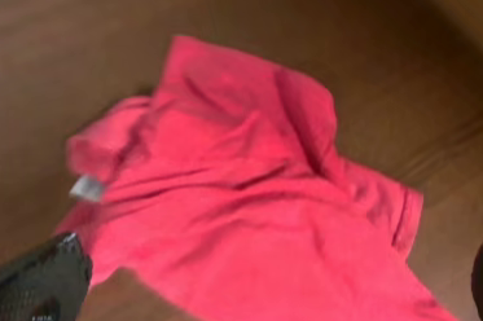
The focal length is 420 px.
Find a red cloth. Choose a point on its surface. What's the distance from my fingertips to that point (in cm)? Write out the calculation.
Where the fingertips would meet: at (278, 256), depth ≈ 9.5 cm
Red cloth: at (262, 231), depth ≈ 31.1 cm
Ahead = object depth - fingertip depth = 31.1 - 9.5 = 21.6 cm
Right of the fingertips ≈ -1.3 cm
Down from the fingertips ≈ 6.0 cm
Total distance = √(ahead² + right² + down²) = √(21.6² + (-1.3)² + 6.0²) = 22.5 cm
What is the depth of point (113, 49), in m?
0.397
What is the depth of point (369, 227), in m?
0.331
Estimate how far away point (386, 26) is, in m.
0.454
